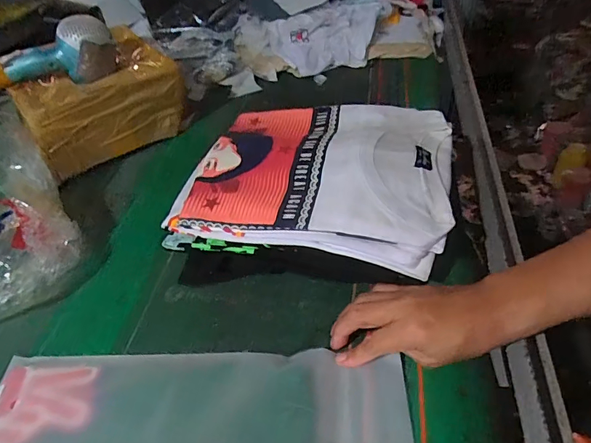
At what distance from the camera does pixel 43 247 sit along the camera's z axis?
457mm

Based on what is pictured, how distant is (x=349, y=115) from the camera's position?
523 mm

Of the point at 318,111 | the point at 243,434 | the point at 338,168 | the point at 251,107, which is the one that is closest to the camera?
the point at 243,434

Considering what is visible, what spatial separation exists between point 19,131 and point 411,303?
0.51 m

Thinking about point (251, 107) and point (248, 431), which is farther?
point (251, 107)

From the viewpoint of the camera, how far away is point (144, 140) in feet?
2.15

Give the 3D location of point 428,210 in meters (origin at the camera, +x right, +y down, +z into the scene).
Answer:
(0.124, -0.011, 0.397)

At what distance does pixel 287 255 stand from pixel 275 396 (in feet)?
0.44

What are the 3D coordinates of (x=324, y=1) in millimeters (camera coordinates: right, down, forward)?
(56, -423, 818)

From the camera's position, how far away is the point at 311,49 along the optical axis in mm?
793

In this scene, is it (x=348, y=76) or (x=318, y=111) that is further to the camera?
(x=348, y=76)

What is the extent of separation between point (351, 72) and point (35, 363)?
2.216 feet

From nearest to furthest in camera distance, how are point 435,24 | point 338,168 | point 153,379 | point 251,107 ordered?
point 153,379, point 338,168, point 251,107, point 435,24

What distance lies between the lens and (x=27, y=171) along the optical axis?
55.2 centimetres

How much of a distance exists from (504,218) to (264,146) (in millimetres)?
294

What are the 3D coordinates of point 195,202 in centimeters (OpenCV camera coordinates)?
(-10.7, -2.1, 45.8)

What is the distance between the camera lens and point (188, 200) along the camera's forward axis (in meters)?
0.46

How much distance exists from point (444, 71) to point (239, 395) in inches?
29.35

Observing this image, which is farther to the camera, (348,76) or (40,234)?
(348,76)

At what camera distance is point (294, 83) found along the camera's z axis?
2.610ft

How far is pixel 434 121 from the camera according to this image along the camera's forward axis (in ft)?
1.65

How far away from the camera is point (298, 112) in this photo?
54.7 cm

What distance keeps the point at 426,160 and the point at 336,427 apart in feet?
0.88
